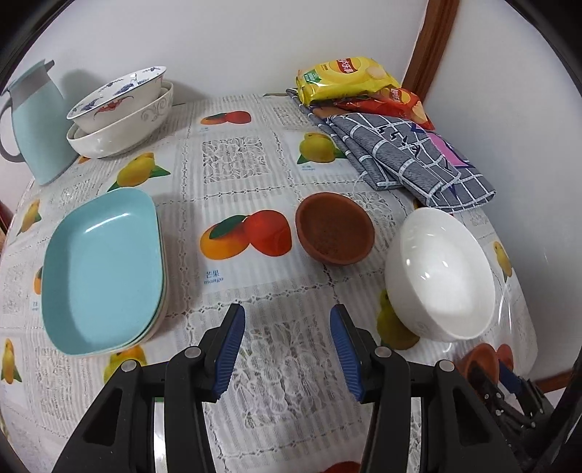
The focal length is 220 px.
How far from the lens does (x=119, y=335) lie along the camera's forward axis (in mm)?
135

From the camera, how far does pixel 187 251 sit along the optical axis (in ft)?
0.619

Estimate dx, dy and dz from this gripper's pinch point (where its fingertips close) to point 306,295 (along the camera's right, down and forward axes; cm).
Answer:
(1.6, 0.1, 5.3)

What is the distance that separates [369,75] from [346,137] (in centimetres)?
16.9

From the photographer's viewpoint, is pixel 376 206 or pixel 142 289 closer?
pixel 142 289

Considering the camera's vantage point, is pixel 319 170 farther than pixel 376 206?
Yes

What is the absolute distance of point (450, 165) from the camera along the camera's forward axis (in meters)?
0.279

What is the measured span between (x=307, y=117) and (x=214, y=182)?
226mm

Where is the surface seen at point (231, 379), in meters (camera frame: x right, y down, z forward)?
(-0.041, 0.094, 0.144)

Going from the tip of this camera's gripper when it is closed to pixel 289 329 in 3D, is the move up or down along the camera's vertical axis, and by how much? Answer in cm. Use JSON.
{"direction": "down", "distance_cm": 2.4}

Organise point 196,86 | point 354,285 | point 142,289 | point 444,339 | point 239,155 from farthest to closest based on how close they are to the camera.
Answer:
point 196,86 > point 239,155 > point 354,285 > point 142,289 > point 444,339

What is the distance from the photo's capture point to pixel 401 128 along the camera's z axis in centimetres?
28.0

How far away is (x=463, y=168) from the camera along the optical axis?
0.927 feet

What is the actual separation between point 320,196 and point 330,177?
0.253ft

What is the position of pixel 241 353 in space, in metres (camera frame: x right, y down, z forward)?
(-0.035, 0.076, 0.155)

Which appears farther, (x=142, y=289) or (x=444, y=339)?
(x=142, y=289)

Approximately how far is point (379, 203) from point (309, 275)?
5.03 inches

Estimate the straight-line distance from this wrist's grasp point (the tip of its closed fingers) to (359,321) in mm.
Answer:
81

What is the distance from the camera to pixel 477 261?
165 mm

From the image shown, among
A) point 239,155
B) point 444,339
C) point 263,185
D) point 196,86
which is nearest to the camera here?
point 444,339

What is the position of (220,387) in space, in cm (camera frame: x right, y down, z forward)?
(-2.4, 4.9, 6.9)

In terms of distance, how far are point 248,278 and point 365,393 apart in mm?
138

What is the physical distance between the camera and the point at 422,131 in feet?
0.946

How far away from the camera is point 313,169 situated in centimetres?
26.5

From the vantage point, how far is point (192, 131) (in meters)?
0.281

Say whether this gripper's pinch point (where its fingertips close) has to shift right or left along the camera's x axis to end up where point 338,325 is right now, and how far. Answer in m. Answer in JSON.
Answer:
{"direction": "right", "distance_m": 0.024}

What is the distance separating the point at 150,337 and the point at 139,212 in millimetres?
112
